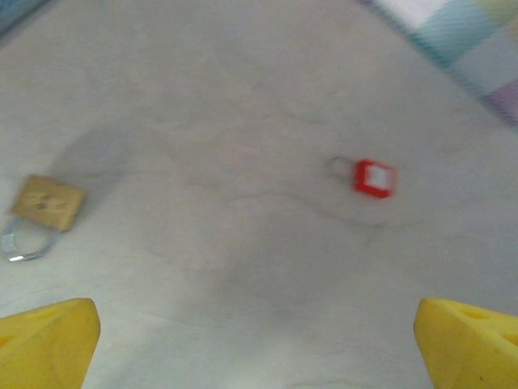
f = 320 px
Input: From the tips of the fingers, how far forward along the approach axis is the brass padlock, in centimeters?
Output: 17.7
